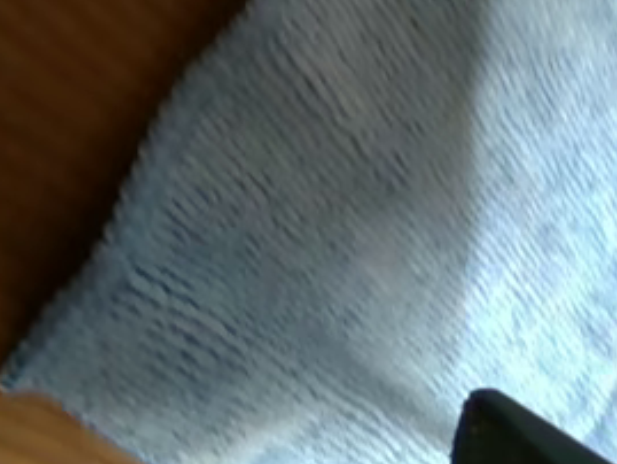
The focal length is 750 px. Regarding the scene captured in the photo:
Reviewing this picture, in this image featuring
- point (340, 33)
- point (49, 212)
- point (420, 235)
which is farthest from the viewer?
point (420, 235)

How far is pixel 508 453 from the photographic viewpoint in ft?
0.272

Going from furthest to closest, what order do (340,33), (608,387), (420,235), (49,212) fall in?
(608,387) → (420,235) → (340,33) → (49,212)

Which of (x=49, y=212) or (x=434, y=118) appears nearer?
(x=49, y=212)

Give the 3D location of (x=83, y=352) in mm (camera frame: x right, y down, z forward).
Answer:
(-32, 17, 103)

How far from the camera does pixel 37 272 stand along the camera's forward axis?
3.89 inches

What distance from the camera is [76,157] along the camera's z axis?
9.7 centimetres

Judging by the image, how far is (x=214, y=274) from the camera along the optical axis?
0.112 metres

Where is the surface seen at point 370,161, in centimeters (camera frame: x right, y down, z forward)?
(1.0, -1.2, 13.0)

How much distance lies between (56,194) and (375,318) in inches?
2.61

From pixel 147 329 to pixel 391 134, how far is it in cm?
5.4

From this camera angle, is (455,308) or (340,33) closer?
(340,33)

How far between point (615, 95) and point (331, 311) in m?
0.085

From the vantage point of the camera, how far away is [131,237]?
0.102m

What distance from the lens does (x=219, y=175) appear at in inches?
4.27

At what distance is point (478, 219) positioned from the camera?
5.98 inches

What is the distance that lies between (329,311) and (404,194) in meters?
0.025

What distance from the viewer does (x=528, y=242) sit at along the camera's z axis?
16.5cm

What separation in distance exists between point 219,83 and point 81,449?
0.194ft

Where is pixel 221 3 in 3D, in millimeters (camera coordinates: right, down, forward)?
(-12, -33, 104)

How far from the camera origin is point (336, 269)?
0.131m

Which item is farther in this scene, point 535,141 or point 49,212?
point 535,141

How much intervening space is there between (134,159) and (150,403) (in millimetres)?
37
